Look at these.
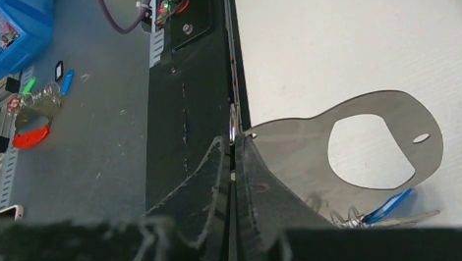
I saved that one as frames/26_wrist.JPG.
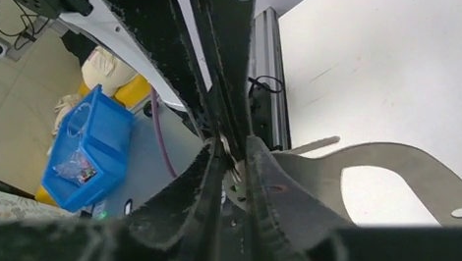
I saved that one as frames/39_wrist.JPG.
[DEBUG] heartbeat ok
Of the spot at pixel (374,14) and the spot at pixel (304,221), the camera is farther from the spot at pixel (374,14).
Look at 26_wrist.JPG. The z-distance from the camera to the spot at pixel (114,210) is 21 inches.
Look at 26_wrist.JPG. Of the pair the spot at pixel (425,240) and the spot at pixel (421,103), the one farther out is the spot at pixel (421,103).
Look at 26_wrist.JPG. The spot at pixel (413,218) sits 12 inches from the camera.
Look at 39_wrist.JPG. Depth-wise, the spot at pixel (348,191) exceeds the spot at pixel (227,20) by 13 inches.
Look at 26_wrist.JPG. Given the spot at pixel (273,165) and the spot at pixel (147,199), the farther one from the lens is the spot at pixel (147,199).
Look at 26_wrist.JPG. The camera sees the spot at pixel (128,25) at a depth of 25 inches.
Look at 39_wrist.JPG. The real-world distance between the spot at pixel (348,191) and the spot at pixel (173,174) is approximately 14 inches.
